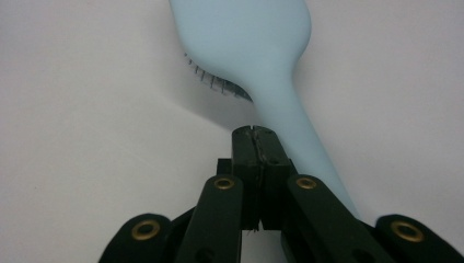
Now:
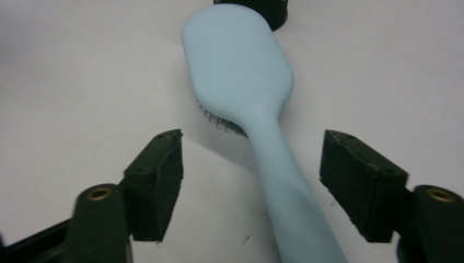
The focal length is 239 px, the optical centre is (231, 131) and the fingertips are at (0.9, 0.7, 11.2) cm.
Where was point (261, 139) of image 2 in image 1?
[269, 103]
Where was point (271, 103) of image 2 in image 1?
[282, 58]
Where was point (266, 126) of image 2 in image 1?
[276, 87]
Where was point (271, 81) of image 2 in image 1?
[283, 28]
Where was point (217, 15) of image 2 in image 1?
out of view
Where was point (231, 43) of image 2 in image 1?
out of view
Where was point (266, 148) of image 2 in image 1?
[277, 116]
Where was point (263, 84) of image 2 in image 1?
[271, 32]
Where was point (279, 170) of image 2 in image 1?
[292, 140]
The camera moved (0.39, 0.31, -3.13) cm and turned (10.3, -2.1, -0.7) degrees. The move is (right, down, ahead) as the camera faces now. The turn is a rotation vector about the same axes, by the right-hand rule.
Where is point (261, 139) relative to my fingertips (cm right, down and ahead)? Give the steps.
In image 1: (269, 103)
Lens distortion: small
Corrected for the turn = (269, 103) rotated by (-10.3, 2.1, 0.7) degrees = (278, 147)
Disparity in x = 278 - 261 = 17 px
Pixels from centre = 278 - 231 = 47 px
Depth = (focal length * move right - pixels from centre * move ahead) / disparity = (239 * 0.39 - 47 * (-3.13)) / 17 = (93.21 - (-147.11)) / 17 = 240.32 / 17 = 14.1 cm
Right of the camera = (x - centre x) * depth / focal length = (261 - 231) * 14.1 / 239 = 1.8 cm
Down from the camera = (y - centre y) * depth / focal length = (139 - 131) * 14.1 / 239 = 0.5 cm
Offset = (right, down, depth) - fingertips = (1.8, 0.5, 14.1) - (0.9, 0.7, 11.2) = (0.9, -0.2, 2.9) cm
Between the fingers? no
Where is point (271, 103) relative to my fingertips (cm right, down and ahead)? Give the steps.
In image 1: (282, 58)
Lens distortion: small
Corrected for the turn = (282, 58) rotated by (-10.3, 2.1, 0.7) degrees = (290, 103)
Disparity in x = 290 - 271 = 19 px
Pixels from centre = 290 - 231 = 59 px
Depth = (focal length * move right - pixels from centre * move ahead) / disparity = (239 * 0.39 - 59 * (-3.13)) / 19 = (93.21 - (-184.67)) / 19 = 277.88 / 19 = 14.6 cm
Right of the camera = (x - centre x) * depth / focal length = (271 - 231) * 14.6 / 239 = 2.4 cm
Down from the camera = (y - centre y) * depth / focal length = (103 - 131) * 14.6 / 239 = -1.7 cm
Offset = (right, down, depth) - fingertips = (2.4, -1.7, 14.6) - (0.9, 0.7, 11.2) = (1.5, -2.4, 3.4) cm
Between the fingers? no
